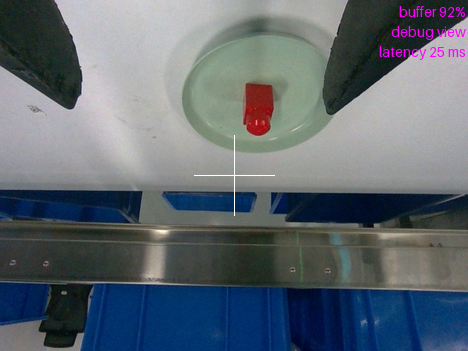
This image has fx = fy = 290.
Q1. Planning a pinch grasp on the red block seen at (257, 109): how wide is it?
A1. Probably around 32 millimetres.

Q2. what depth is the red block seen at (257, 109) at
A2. The red block seen at (257, 109) sits about 316 millimetres away.

